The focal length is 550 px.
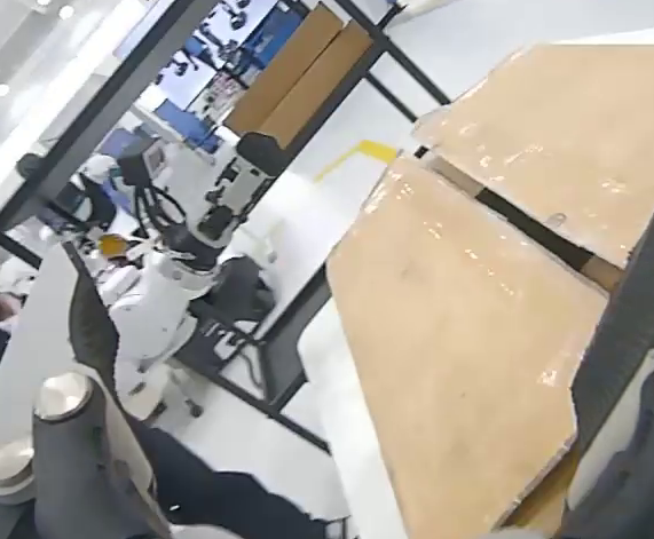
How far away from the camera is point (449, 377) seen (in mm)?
252

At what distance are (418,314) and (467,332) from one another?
46 millimetres

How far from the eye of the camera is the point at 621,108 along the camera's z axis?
9.89 inches

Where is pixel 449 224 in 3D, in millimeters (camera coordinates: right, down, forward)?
(71, -21, 327)

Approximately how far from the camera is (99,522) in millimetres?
71

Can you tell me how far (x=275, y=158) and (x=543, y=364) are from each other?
0.475 meters

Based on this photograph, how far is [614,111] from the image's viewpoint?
0.255 metres

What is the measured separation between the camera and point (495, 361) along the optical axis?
234 millimetres

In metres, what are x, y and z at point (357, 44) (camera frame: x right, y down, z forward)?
(0.052, -0.419, 1.035)

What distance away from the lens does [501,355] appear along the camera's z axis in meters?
0.233

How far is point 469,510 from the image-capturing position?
0.668 ft

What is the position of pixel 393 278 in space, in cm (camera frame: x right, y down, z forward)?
(3.9, 1.0, 34.7)

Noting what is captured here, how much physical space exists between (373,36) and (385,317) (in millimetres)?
847

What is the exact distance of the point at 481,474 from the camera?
20.8 centimetres

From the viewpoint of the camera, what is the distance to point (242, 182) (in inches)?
23.97
